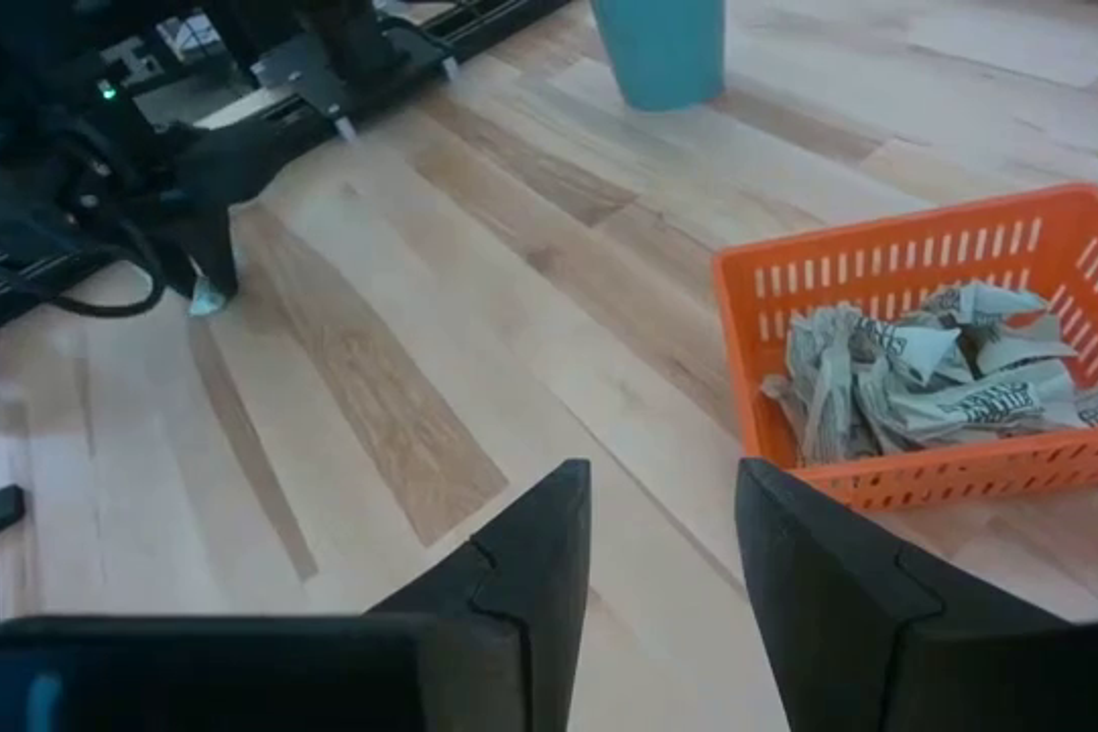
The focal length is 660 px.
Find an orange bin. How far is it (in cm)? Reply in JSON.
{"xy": [1054, 242], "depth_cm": 27.3}
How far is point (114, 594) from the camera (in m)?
0.314
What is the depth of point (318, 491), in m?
0.325
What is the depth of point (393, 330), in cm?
38.7
